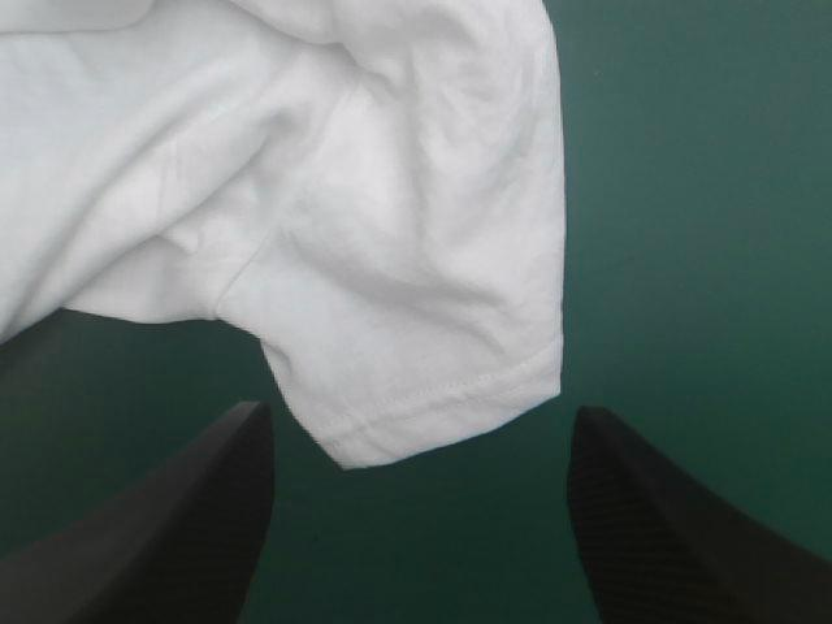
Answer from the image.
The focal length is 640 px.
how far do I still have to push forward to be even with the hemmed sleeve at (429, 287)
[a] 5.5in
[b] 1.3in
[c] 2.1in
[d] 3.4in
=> [d] 3.4in
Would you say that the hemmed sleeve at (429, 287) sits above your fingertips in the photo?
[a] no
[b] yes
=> [b] yes
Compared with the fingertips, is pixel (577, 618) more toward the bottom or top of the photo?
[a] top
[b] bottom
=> [b] bottom
